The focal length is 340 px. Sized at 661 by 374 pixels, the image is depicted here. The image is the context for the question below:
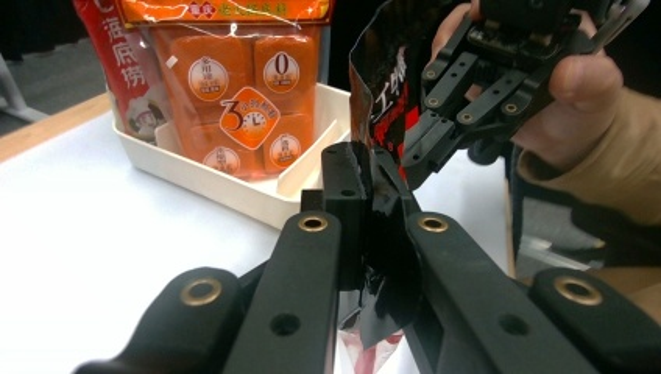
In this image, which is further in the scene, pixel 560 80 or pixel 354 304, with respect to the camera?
pixel 560 80

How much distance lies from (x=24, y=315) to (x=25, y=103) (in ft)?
5.575

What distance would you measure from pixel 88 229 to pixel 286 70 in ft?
0.744

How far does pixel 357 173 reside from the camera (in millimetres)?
100

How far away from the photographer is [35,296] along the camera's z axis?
0.244 metres

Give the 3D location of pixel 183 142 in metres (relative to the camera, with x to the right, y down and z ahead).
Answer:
(-0.136, -0.042, 0.312)

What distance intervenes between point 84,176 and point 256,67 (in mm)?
211

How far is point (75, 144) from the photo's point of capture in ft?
1.246

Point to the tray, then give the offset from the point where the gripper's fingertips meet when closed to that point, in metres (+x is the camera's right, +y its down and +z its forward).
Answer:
(234, 187), offset (-0.089, 0.005, 0.190)

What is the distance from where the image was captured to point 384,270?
0.085m

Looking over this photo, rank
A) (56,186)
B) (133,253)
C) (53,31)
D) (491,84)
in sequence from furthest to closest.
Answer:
1. (53,31)
2. (56,186)
3. (133,253)
4. (491,84)

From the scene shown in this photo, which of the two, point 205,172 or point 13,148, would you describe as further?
point 13,148

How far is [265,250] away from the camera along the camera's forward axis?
0.304 m

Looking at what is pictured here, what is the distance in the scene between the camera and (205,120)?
0.305 metres

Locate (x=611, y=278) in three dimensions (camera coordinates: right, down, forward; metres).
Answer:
(0.303, 0.098, 0.361)

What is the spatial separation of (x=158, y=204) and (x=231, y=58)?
0.514ft

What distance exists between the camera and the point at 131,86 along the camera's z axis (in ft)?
1.004

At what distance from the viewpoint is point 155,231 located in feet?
0.994

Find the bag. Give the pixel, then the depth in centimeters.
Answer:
[242,86], 30.9 centimeters
